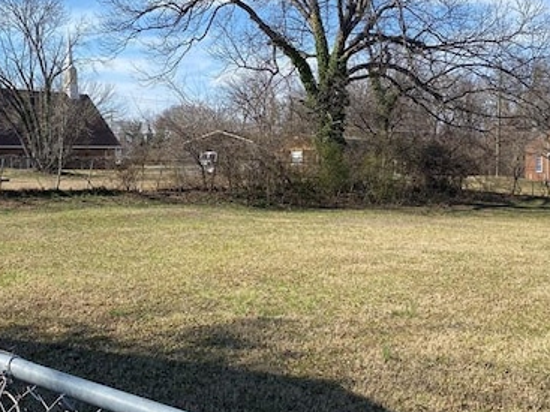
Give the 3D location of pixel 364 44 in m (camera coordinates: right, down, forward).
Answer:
(3.39, -6.13, 26.21)

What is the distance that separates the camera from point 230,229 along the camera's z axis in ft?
51.8

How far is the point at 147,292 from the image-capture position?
7960 millimetres

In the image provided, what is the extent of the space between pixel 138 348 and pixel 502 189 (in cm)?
2943

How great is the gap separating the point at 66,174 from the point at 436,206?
53.9 feet

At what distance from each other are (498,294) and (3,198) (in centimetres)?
1619

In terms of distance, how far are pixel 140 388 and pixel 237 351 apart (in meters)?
1.15

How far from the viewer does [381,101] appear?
26651 millimetres

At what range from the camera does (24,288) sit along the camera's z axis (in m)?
8.06

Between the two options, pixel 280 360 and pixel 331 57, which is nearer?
pixel 280 360

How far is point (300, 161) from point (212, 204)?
3653mm

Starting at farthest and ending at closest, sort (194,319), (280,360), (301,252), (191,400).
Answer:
1. (301,252)
2. (194,319)
3. (280,360)
4. (191,400)

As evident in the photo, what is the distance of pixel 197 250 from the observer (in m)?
11.9

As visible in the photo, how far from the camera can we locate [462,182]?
90.5 ft

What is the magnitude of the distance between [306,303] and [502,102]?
69.7 ft

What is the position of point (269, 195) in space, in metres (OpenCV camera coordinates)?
(-0.22, -0.36, 23.79)

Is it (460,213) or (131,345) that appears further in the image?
(460,213)

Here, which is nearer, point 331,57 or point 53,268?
point 53,268

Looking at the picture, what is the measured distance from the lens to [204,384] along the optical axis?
479 centimetres

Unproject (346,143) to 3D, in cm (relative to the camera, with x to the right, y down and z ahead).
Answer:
(267, -235, 2581)

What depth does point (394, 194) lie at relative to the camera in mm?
25110

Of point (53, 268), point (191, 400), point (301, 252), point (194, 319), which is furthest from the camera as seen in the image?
point (301, 252)

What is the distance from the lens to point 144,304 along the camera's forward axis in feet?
23.9
